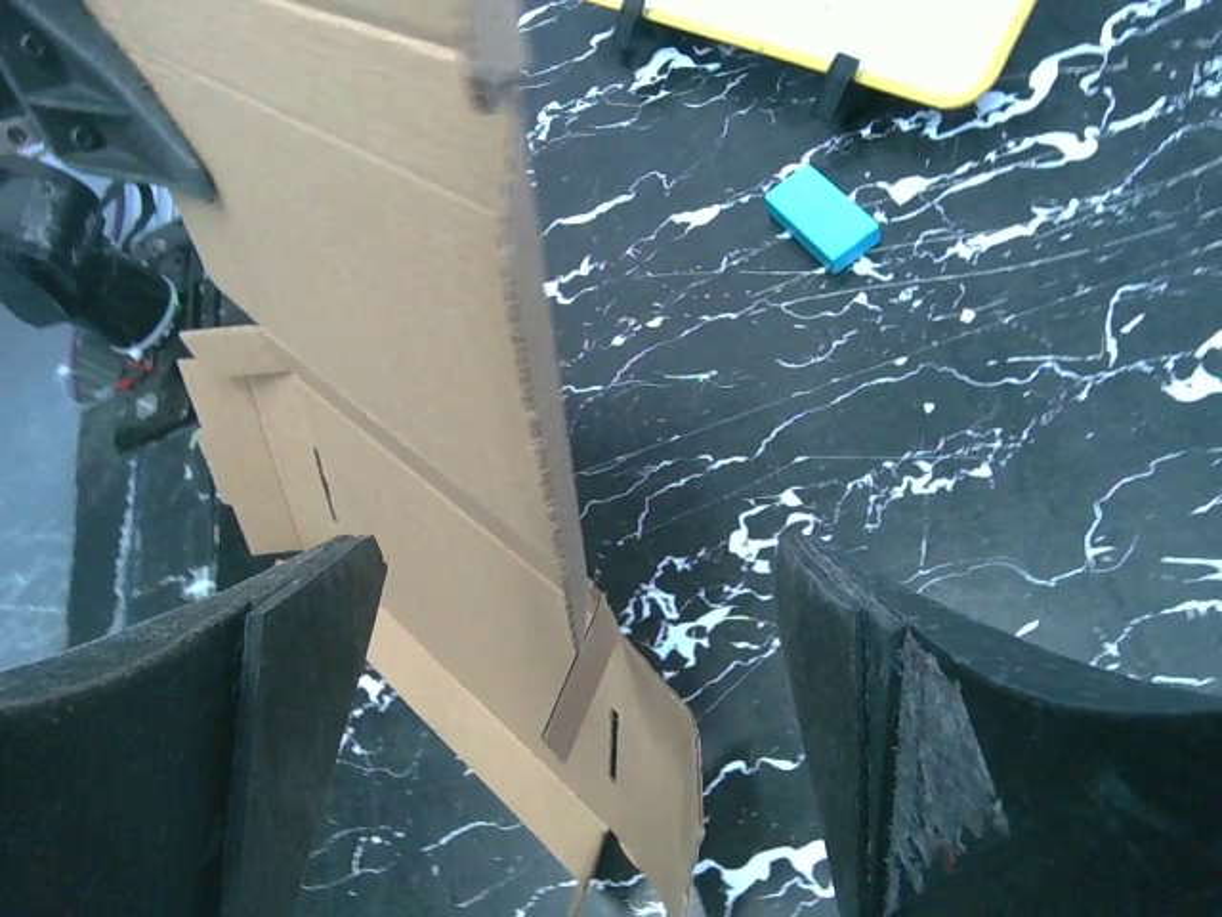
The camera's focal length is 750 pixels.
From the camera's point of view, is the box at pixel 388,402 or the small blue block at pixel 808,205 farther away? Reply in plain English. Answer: That's the small blue block.
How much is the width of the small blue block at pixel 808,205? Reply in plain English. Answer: Maybe 1.3 inches.
